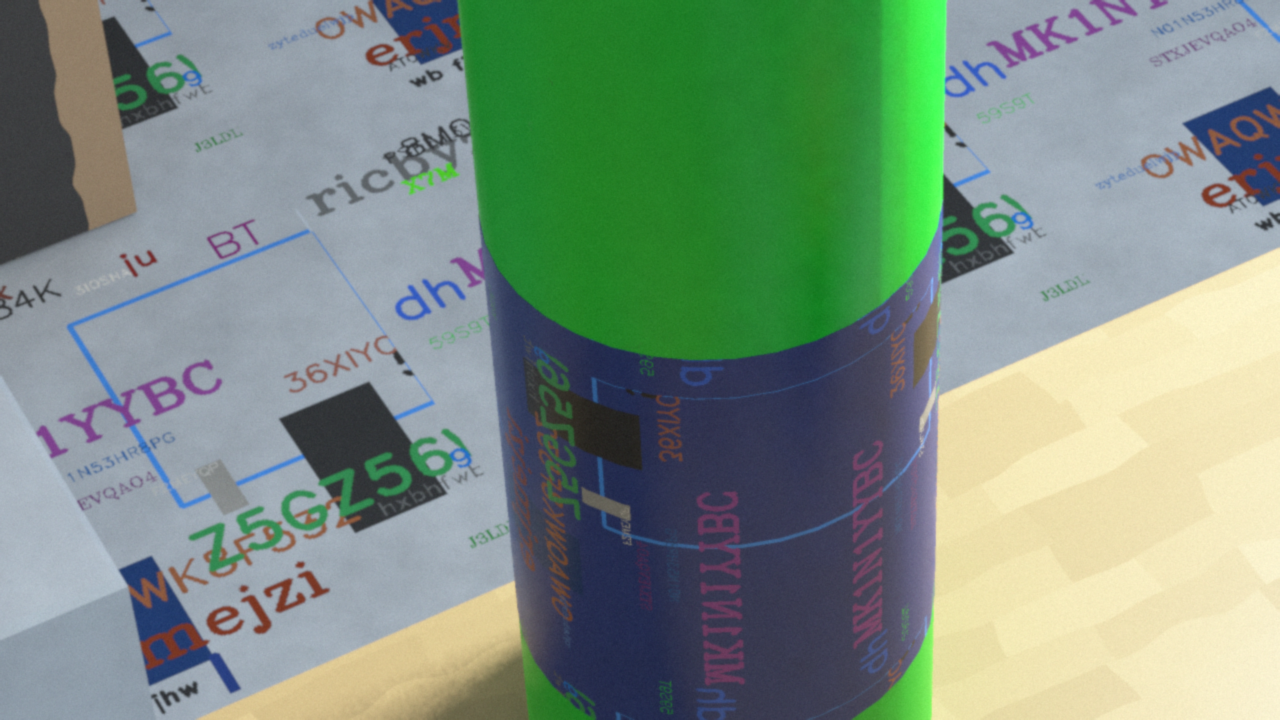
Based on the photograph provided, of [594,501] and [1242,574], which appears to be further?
[1242,574]

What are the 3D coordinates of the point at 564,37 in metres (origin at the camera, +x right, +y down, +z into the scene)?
(-0.013, -0.055, 0.657)

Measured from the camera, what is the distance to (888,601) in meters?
0.775

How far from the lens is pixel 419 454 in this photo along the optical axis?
2144mm

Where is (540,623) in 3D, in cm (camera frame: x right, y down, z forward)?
(-2.0, 5.4, 79.0)

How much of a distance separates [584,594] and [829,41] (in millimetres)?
154

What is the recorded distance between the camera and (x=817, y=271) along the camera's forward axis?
0.694 meters

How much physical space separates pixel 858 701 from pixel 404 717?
0.113m

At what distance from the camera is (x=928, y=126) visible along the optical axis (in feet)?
2.289

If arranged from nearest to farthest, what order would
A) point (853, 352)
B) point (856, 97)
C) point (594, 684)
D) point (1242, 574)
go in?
point (856, 97) → point (853, 352) → point (594, 684) → point (1242, 574)

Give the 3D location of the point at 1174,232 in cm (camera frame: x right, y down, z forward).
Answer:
(31.0, -7.4, 224.1)

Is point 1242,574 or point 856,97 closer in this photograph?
point 856,97

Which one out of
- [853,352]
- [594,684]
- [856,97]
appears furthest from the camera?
[594,684]

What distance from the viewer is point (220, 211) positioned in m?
2.286

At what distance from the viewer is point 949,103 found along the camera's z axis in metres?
2.326

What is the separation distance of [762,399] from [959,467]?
187mm

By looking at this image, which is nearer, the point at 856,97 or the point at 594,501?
the point at 856,97

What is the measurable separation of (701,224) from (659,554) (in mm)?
90

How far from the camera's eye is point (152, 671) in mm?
2043

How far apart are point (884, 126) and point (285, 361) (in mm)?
1538

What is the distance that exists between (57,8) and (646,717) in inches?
56.52

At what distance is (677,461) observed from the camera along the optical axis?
2.376 feet

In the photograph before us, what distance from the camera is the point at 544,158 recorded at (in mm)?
682
